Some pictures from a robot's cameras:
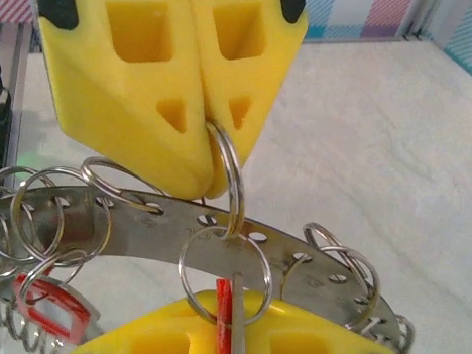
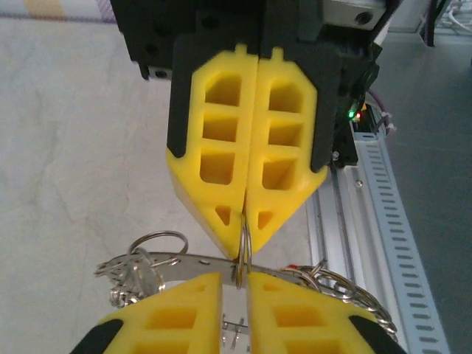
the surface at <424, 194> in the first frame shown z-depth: 466 mm
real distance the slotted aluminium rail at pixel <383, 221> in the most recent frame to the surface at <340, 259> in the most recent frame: 84 mm
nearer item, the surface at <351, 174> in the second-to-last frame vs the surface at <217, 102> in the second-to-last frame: The surface at <217, 102> in the second-to-last frame
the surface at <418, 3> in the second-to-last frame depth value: 786 mm
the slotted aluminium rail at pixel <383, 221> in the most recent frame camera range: 370 mm
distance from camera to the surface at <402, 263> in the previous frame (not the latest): 394 mm
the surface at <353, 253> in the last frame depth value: 344 mm
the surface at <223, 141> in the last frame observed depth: 86 mm
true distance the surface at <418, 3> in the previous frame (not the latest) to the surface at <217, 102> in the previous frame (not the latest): 872 mm
